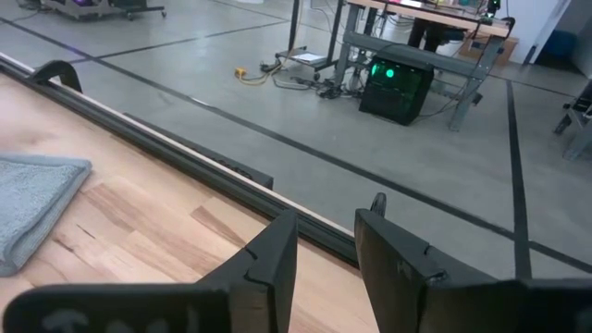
Moving forward 30 cm along where it's aimed, does the hand stay short of the grey cloth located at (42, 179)? (Y/N)
Answer:
N
Give the horizontal offset in the image from the fingertips to the grey cloth.
Answer:
Left 28.8 cm
